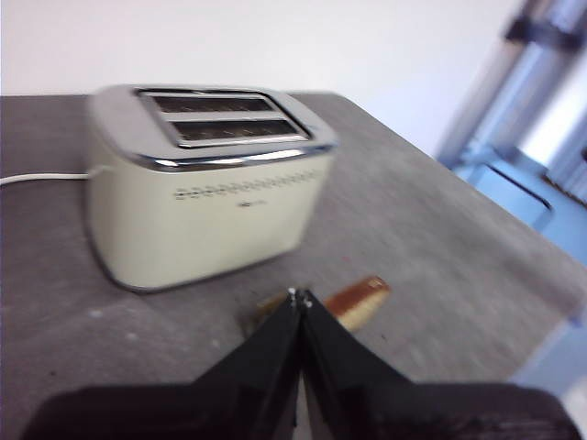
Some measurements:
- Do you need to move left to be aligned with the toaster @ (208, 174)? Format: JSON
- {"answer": true}
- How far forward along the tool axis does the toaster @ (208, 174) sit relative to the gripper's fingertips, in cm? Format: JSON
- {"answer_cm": 24.4}
